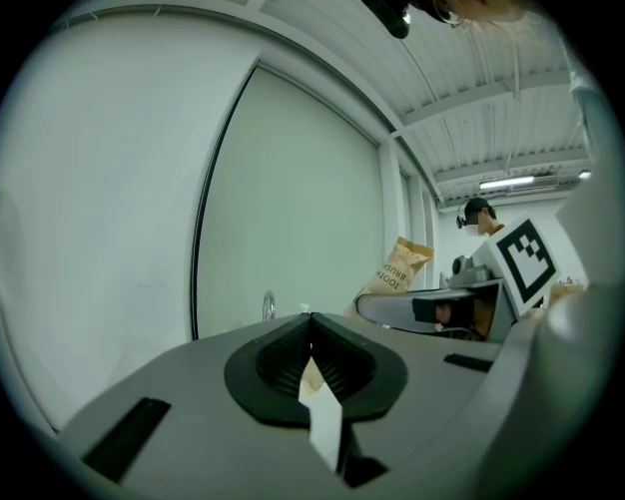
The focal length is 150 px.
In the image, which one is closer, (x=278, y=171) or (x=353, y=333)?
(x=353, y=333)

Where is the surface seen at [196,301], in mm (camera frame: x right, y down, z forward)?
(-446, 203, 479)

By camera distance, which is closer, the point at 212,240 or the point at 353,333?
the point at 353,333

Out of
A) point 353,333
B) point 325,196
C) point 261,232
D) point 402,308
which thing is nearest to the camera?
point 353,333

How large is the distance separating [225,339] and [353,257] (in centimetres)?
104.2

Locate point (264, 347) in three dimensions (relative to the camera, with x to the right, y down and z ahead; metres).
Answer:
(-0.024, 0.049, 0.066)

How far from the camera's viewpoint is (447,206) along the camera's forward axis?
9.629ft

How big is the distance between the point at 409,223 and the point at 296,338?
7.741 ft

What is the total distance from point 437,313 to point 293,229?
71.2cm

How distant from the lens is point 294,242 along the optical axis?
29.90 inches

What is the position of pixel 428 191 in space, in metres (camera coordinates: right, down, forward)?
(2.278, -1.138, 2.400)

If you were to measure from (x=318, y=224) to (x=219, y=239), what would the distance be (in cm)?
53.3

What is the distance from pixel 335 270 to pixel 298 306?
1.084 feet

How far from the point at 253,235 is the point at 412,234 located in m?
2.14

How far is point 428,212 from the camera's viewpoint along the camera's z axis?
232.9 cm

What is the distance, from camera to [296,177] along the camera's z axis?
77.9 centimetres

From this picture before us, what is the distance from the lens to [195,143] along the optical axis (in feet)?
1.19

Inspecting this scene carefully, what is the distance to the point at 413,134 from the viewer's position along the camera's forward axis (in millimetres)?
1444

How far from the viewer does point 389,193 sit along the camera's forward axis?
135.7cm

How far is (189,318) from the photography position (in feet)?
1.46

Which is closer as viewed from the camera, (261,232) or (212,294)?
(212,294)

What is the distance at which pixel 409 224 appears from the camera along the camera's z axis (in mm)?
1928

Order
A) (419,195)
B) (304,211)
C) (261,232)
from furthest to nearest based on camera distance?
1. (419,195)
2. (304,211)
3. (261,232)
